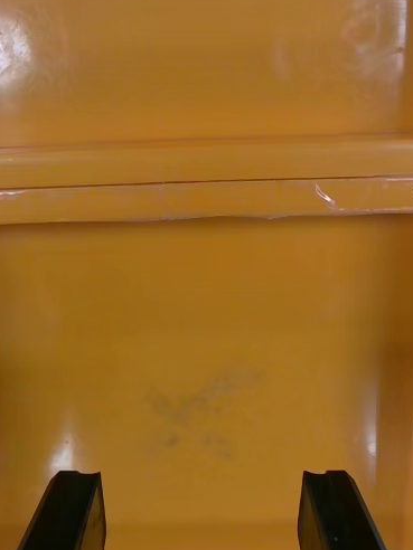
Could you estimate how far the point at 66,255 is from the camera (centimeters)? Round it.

27 centimeters

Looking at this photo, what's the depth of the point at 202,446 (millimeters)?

300 millimeters

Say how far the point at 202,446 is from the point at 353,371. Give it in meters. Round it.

0.11 meters

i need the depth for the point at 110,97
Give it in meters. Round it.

0.24 meters

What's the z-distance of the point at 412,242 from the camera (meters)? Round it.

0.27 meters

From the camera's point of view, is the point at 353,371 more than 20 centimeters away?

Yes

